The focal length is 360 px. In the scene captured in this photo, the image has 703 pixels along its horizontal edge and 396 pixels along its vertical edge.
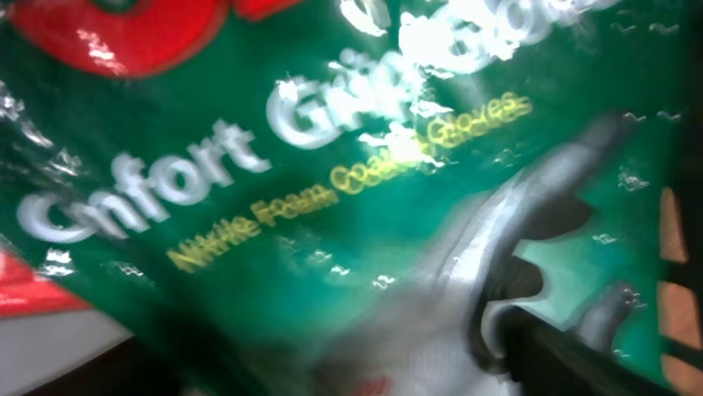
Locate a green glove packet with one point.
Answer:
(331, 187)

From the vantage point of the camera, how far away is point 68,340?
91 mm

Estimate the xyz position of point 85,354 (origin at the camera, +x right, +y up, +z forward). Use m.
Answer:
(-0.070, -0.041, 0.092)

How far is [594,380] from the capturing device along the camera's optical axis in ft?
0.197

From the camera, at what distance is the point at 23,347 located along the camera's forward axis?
88mm

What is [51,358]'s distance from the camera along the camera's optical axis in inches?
3.55

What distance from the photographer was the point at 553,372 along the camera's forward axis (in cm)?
7.3

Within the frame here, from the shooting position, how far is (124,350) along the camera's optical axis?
6.8 cm

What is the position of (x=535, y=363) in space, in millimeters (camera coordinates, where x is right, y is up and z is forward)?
(41, -37, 79)

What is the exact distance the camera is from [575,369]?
0.214 ft

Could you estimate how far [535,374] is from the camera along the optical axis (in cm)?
8.0
